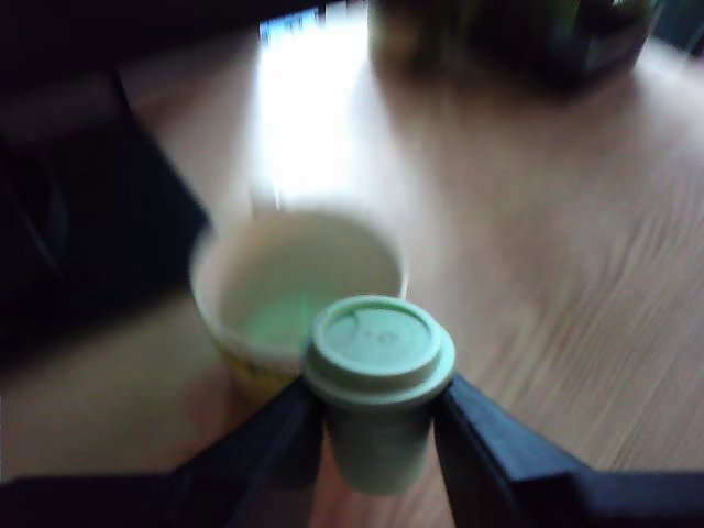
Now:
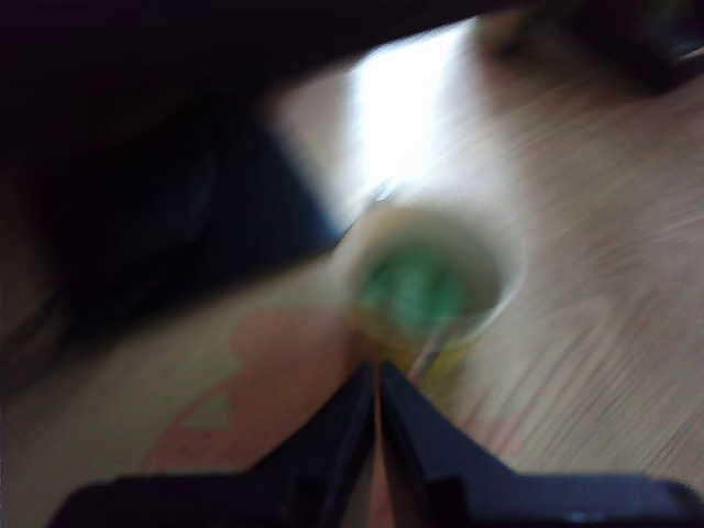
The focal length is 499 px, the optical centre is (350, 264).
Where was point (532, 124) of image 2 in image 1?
[441, 134]
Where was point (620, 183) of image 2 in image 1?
[534, 186]
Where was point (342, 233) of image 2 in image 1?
hidden
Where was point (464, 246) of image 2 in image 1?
[355, 251]
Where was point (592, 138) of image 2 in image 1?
[502, 144]
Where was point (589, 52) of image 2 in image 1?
[494, 65]
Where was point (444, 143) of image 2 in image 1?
[348, 156]
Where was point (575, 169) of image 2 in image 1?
[487, 176]
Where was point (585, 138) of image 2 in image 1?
[495, 144]
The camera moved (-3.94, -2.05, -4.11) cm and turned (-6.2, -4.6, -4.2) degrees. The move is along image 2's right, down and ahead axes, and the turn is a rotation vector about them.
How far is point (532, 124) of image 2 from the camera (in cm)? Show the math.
In image 1: (441, 134)
Lens distortion: small
Corrected for the turn = (441, 134) rotated by (6.2, 4.6, 4.2) degrees = (499, 80)
Disparity in y = 80 - 124 = -44 px
Pixels from centre = 80 - 264 = -184 px
Depth = (focal length * move down - pixels from centre * move ahead) / disparity = (499 * (-2.05) - (-184) * (-4.11)) / (-44) = (-1022.95 - 756.24) / (-44) = -1779.19 / (-44) = 40.4 cm
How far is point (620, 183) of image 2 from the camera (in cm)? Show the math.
In image 1: (534, 186)
Lens distortion: small
Corrected for the turn = (534, 186) rotated by (6.2, 4.6, 4.2) degrees = (593, 142)
Disparity in y = 142 - 183 = -41 px
Pixels from centre = 142 - 264 = -122 px
Depth = (focal length * move down - pixels from centre * move ahead) / disparity = (499 * (-2.05) - (-122) * (-4.11)) / (-41) = (-1022.95 - 501.42) / (-41) = -1524.37 / (-41) = 37.2 cm
